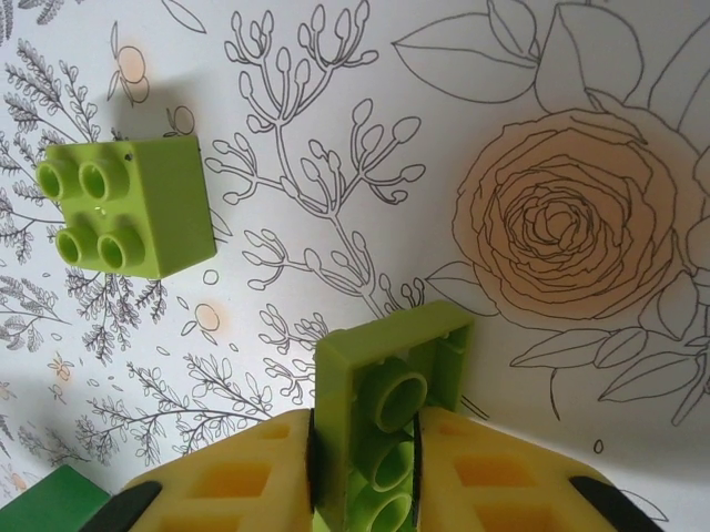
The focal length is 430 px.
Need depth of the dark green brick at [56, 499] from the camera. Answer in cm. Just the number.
19.0

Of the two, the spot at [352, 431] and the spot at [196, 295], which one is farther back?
spot at [196, 295]

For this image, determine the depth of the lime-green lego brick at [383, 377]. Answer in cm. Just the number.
7.7

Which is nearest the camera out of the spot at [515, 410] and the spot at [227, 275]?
spot at [515, 410]

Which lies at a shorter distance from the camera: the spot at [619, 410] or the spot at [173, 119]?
spot at [619, 410]

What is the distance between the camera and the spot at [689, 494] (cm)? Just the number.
8.3

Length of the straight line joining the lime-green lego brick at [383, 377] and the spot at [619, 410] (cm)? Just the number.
4.8

